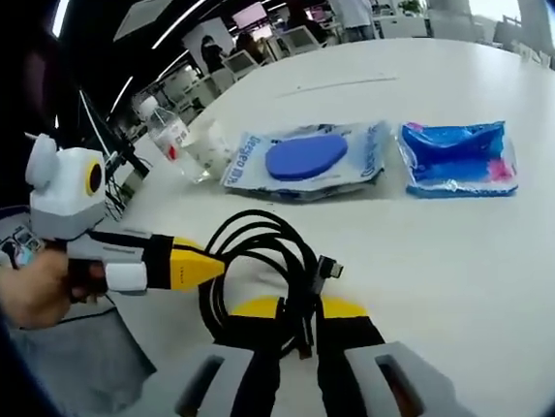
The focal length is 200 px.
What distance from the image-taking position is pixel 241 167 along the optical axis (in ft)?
0.941

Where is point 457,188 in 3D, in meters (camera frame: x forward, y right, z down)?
(0.132, 0.162, -0.018)

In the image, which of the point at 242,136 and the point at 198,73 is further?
the point at 198,73

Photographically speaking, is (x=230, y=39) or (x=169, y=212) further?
(x=230, y=39)

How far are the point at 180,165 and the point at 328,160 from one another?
24.5cm

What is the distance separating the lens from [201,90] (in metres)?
3.527

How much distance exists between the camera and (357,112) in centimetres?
27.0

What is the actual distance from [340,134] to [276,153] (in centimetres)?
8.8

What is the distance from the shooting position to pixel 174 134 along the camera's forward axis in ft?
0.923

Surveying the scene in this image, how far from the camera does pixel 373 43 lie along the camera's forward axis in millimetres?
555

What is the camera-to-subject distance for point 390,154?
0.196m

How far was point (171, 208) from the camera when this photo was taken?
346 millimetres

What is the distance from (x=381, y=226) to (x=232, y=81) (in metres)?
3.469

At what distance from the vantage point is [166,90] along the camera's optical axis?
13.901 ft

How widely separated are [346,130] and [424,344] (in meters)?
0.244

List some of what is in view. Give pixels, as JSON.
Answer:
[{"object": "cable", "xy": [260, 272]}]

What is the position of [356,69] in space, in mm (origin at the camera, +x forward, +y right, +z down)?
(395, 188, -348)
